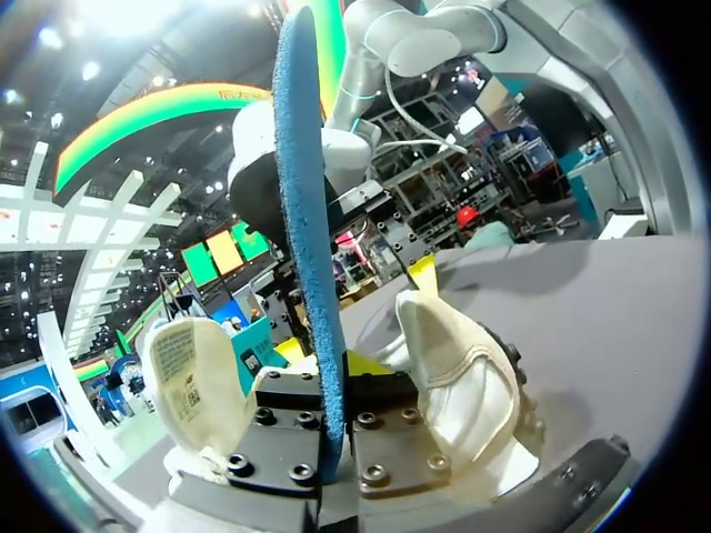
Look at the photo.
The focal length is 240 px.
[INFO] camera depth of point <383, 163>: 7.8ft
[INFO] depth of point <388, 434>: 0.2ft
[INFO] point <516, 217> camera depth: 7.2ft
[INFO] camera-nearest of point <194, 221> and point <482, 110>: point <482, 110>
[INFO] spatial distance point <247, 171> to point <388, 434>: 0.5ft
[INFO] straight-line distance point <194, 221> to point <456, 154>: 23.6ft
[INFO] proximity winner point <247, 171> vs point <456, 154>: point <247, 171>
